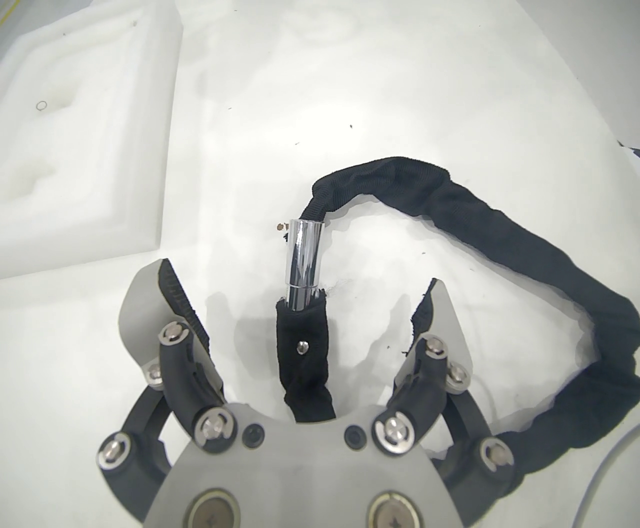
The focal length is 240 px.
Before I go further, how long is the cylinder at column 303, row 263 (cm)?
I'd put the cylinder at column 303, row 263 at 4.7cm.
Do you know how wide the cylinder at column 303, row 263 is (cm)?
1.7cm
